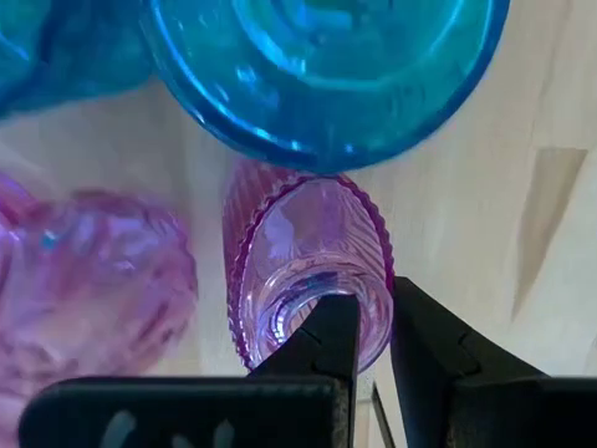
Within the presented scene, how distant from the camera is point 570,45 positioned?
0.190 metres

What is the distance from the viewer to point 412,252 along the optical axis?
0.230 m

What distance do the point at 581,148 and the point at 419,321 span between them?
202 millimetres

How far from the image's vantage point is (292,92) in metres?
0.074

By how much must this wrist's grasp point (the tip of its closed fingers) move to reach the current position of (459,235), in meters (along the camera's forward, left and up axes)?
(0.120, -0.073, 0.013)

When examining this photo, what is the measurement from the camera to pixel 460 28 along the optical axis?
7.3 centimetres

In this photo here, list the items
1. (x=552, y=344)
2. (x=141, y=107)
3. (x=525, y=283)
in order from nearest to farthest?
1. (x=141, y=107)
2. (x=525, y=283)
3. (x=552, y=344)

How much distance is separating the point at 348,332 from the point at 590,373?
31.3 cm

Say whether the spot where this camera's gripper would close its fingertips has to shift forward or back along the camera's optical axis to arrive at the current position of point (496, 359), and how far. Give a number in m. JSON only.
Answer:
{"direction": "back", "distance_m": 0.047}

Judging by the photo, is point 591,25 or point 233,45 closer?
point 233,45

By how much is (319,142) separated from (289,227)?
1.16 inches

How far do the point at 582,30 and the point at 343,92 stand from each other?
19.1cm

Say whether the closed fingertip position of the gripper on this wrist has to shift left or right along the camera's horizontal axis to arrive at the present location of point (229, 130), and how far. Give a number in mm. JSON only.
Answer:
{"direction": "left", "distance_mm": 34}

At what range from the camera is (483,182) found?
0.216 m

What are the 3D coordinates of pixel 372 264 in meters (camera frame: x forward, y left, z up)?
(0.102, -0.019, -0.010)

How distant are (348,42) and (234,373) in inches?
6.75

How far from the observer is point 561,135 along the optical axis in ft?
0.683

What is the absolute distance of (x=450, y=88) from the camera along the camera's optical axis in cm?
7.9

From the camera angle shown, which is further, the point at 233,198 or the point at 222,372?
the point at 222,372

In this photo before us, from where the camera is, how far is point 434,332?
0.236 feet

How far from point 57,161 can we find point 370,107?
0.130m

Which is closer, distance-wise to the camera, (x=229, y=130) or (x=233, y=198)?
(x=229, y=130)

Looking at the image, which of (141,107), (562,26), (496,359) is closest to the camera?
(496,359)

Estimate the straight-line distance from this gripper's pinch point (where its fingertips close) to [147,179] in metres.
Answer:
0.102

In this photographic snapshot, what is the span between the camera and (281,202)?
0.340ft

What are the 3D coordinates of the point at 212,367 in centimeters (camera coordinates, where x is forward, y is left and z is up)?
(19.8, 4.1, -6.9)

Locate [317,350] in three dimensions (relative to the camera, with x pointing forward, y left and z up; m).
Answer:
(0.065, -0.003, -0.020)
